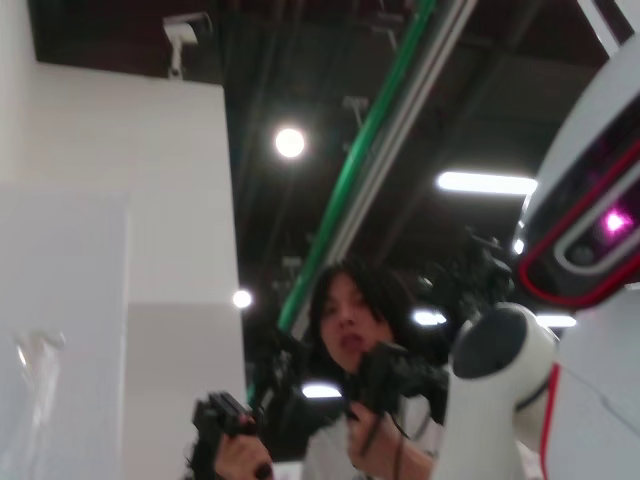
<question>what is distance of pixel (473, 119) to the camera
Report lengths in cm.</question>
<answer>412.9 cm</answer>
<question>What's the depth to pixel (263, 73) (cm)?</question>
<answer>368.2 cm</answer>
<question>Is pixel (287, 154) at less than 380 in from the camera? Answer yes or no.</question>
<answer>Yes</answer>
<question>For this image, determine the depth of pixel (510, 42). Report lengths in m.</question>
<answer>3.565 m</answer>
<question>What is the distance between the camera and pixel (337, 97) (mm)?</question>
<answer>3943 mm</answer>
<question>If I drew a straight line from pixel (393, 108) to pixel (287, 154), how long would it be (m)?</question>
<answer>0.846 m</answer>
